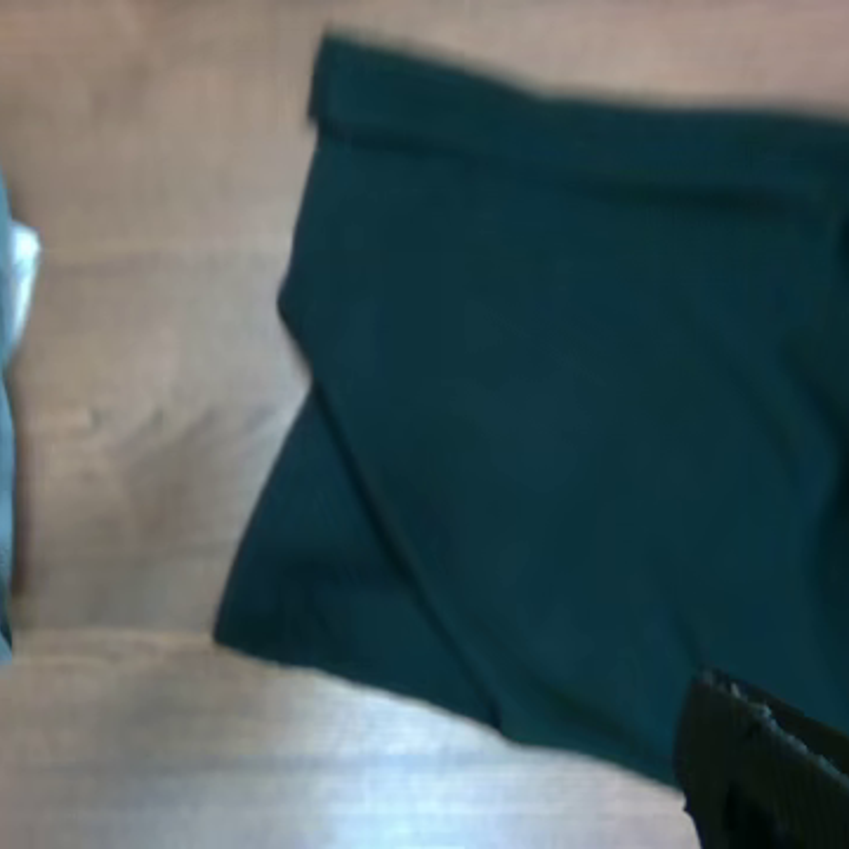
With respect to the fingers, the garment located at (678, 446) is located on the right.
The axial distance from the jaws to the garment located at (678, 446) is 12.4 inches.
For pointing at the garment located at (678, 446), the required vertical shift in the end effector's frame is down.
